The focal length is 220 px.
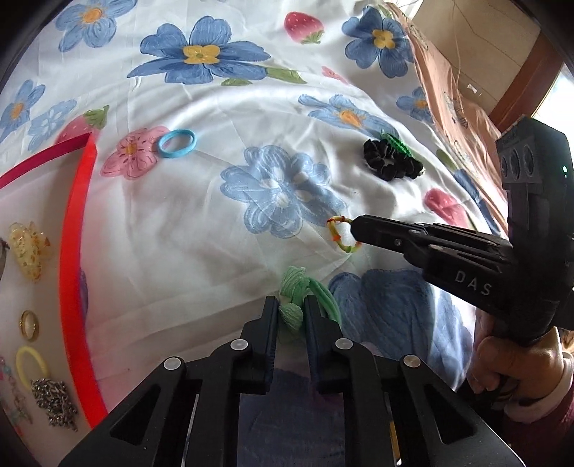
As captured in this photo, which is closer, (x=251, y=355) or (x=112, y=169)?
(x=251, y=355)

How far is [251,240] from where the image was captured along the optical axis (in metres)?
0.156

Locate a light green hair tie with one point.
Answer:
[299, 298]

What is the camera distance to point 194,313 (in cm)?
11.6

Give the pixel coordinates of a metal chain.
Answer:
(53, 404)

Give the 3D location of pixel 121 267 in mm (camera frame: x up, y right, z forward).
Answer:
(-14, -111, 114)

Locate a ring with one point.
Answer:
(28, 325)

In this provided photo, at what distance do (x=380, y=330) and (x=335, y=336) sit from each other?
0.215ft

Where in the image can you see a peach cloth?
(452,86)

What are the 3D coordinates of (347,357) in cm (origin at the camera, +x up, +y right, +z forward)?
(-4.0, 2.0, 7.0)

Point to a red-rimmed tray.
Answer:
(72, 259)

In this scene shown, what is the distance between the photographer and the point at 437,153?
0.444m

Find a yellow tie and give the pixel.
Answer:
(30, 364)

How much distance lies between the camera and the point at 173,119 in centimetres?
19.2

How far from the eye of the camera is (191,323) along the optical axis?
11.2 centimetres

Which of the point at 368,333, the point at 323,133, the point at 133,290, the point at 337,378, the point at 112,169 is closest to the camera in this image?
the point at 337,378

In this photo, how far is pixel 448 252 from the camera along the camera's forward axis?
0.294 feet

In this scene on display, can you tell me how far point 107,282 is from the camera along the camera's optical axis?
0.343 feet

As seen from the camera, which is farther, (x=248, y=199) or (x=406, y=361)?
(x=248, y=199)

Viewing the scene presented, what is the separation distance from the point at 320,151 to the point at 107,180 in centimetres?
22.7

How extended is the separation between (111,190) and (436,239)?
0.830 ft

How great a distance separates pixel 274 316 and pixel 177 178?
14.3cm

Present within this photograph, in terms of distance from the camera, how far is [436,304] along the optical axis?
13.4 centimetres
